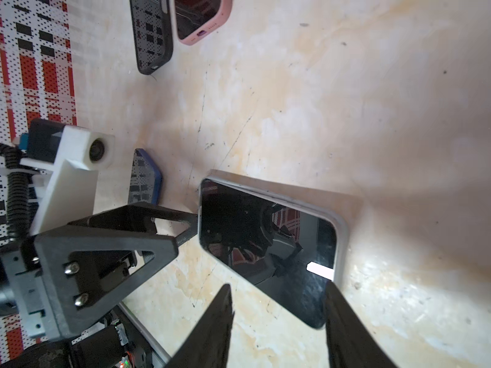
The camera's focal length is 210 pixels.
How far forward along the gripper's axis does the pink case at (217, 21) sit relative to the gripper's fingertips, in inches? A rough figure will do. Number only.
6
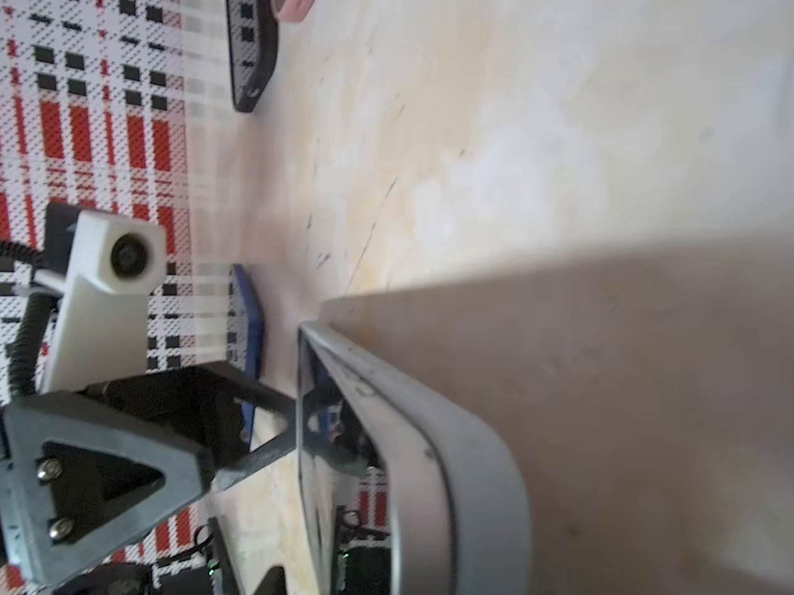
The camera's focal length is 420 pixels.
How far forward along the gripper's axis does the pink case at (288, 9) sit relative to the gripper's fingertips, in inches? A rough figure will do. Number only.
6
